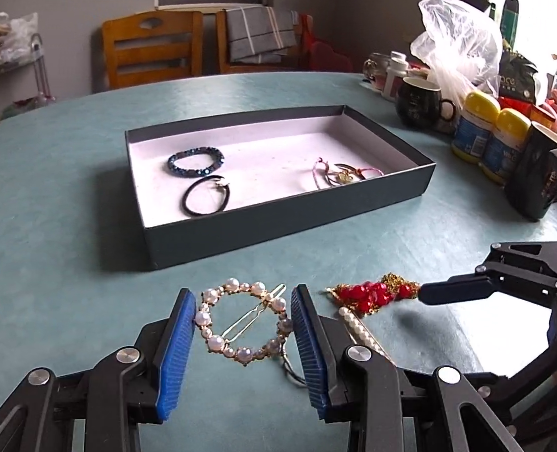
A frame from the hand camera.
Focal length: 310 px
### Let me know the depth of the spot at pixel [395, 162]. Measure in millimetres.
353mm

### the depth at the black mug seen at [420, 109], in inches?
18.0in

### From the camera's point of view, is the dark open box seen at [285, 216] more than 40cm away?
Nope

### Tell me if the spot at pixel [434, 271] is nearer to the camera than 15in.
Yep

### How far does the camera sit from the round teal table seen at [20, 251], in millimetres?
199mm

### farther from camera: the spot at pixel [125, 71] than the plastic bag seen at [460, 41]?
Yep

